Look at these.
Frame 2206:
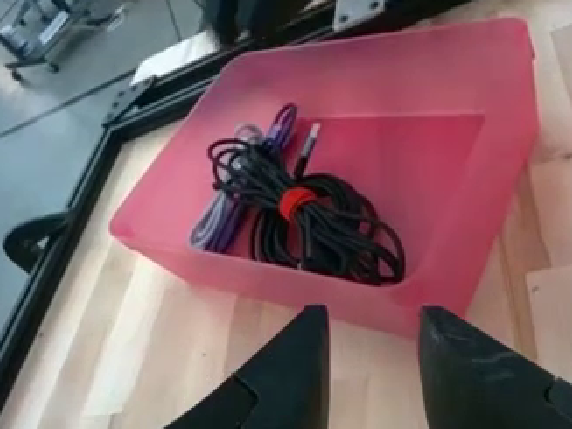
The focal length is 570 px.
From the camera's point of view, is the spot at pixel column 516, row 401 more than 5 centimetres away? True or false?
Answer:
true
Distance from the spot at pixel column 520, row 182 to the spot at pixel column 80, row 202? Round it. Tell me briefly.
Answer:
approx 42 centimetres
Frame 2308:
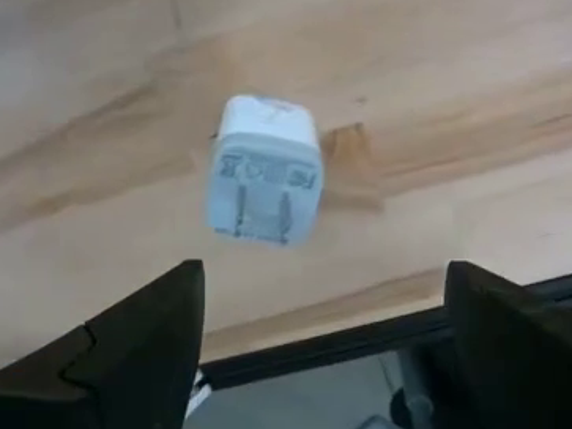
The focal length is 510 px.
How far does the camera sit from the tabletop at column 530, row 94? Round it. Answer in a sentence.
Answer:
The depth is 18 centimetres.
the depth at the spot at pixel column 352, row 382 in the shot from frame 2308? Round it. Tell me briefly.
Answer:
Roughly 26 centimetres from the viewpoint.
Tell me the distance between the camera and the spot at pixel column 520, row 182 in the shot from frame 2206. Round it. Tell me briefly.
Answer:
33 centimetres, roughly.
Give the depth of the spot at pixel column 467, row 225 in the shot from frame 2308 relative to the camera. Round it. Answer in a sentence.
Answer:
Its depth is about 21 centimetres.
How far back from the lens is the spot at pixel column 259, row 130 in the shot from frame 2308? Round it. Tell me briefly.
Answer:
Maybe 14 centimetres.
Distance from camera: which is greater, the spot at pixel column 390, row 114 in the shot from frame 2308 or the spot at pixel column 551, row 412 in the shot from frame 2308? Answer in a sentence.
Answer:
The more distant is the spot at pixel column 390, row 114 in the shot from frame 2308.
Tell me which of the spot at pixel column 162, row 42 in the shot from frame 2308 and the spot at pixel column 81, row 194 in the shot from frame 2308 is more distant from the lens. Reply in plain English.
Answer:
Looks like the spot at pixel column 81, row 194 in the shot from frame 2308.
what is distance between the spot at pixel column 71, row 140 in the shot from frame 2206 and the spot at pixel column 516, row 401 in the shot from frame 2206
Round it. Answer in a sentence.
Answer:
My estimate is 318 centimetres.
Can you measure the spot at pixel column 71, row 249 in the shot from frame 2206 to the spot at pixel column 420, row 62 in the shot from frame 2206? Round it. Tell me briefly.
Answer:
approx 37 centimetres
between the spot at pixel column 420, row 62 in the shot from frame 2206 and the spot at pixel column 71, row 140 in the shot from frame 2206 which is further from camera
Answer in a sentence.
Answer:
The spot at pixel column 71, row 140 in the shot from frame 2206 is the more distant one.
